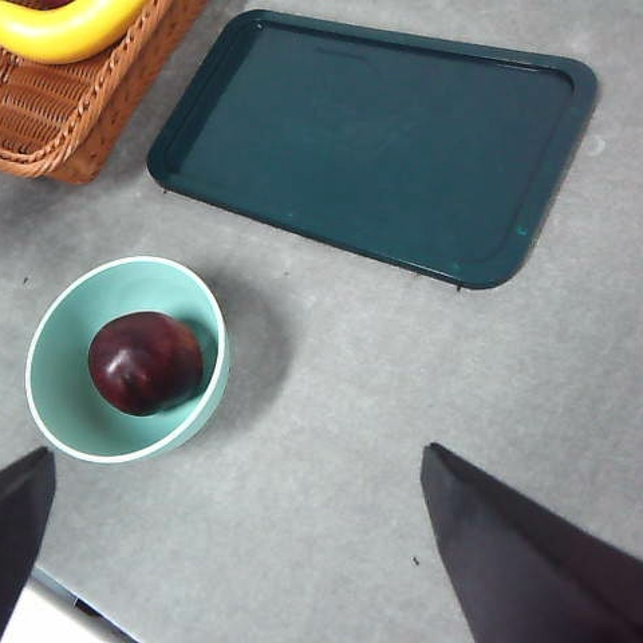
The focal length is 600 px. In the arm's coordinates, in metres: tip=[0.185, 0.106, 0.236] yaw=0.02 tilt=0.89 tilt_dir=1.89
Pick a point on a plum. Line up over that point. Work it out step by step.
Plum: pixel (145, 362)
Spot straight below the gripper: (382, 561)
Gap right in the image ≈ -0.107 m
Gap up in the image ≈ 0.095 m
Image right, in the arm's axes = (cos(yaw), sin(yaw)) = (cos(0.02), sin(0.02)) = (1.000, 0.020)
Image up, in the arm's axes = (-sin(yaw), cos(yaw)) = (-0.020, 1.000)
Move = gap right × image right + gap up × image up = -0.107 × (1.000, 0.020) + 0.095 × (-0.020, 1.000) = (-0.109, 0.093) m
New position = tip + move = (0.185, 0.106) + (-0.109, 0.093) = (0.076, 0.199) m
Distance to move = √((-0.109)² + 0.093²) = 0.143 m
Lined up before the move (within 0.02 m)? 0.143 ≥ 0.02, so no
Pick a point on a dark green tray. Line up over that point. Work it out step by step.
Dark green tray: pixel (413, 153)
Spot straight below the gripper: (382, 561)
Gap right in the image ≈ 0.045 m
Gap up in the image ≈ 0.239 m
Image right, in the arm's axes = (cos(yaw), sin(yaw)) = (cos(0.02), sin(0.02)) = (1.000, 0.020)
Image up, in the arm's axes = (-sin(yaw), cos(yaw)) = (-0.020, 1.000)
Move = gap right × image right + gap up × image up = 0.045 × (1.000, 0.020) + 0.239 × (-0.020, 1.000) = (0.040, 0.240) m
New position = tip + move = (0.185, 0.106) + (0.040, 0.240) = (0.225, 0.346) m
Distance to move = √(0.040² + 0.240²) = 0.243 m
Lined up before the move (within 0.02 m)? 0.243 ≥ 0.02, so no
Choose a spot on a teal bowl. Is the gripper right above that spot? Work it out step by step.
Teal bowl: pixel (77, 421)
Spot straight below the gripper: (382, 561)
Gap right in the image ≈ -0.158 m
Gap up in the image ≈ 0.072 m
Image right, in the arm's axes = (cos(yaw), sin(yaw)) = (cos(0.02), sin(0.02)) = (1.000, 0.020)
Image up, in the arm's axes = (-sin(yaw), cos(yaw)) = (-0.020, 1.000)
Move = gap right × image right + gap up × image up = -0.158 × (1.000, 0.020) + 0.072 × (-0.020, 1.000) = (-0.159, 0.069) m
New position = tip + move = (0.185, 0.106) + (-0.159, 0.069) = (0.026, 0.175) m
Distance to move = √((-0.159)² + 0.069²) = 0.173 m
Lined up (within 0.02 m)? 0.173 ≥ 0.02, so no
